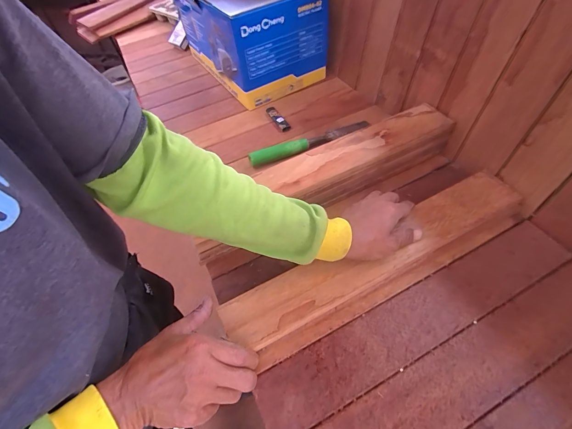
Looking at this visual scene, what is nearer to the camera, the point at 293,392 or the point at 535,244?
the point at 293,392

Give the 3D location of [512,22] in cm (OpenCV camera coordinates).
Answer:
(27.0, -23.0, 35.5)

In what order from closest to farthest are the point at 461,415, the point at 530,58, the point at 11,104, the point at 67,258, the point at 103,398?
the point at 11,104
the point at 67,258
the point at 103,398
the point at 461,415
the point at 530,58

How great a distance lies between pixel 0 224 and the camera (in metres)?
0.176

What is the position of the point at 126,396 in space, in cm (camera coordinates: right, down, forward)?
(-14.2, 16.1, 26.4)

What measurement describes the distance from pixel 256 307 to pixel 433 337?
0.659 ft

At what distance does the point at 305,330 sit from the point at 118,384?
192mm

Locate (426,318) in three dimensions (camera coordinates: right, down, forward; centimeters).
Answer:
(16.3, 12.0, 34.5)

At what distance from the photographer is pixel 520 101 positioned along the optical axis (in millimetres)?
376

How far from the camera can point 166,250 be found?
121.3cm

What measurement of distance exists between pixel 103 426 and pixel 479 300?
15.80 inches

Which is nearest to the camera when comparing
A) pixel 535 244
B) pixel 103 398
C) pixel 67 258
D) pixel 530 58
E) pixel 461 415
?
pixel 67 258

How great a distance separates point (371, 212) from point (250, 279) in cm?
17.8

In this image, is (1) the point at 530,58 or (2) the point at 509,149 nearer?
(1) the point at 530,58

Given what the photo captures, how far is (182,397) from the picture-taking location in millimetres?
268

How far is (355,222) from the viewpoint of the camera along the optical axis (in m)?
0.352

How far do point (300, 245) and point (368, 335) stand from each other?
13.0 centimetres

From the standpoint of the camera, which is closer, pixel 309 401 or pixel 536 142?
pixel 309 401

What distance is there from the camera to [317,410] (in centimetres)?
29.9

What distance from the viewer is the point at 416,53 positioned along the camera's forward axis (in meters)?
0.481

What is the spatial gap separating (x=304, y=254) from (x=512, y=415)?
24.8cm

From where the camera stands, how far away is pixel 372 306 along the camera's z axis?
1.170 feet

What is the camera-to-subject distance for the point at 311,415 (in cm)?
29.6
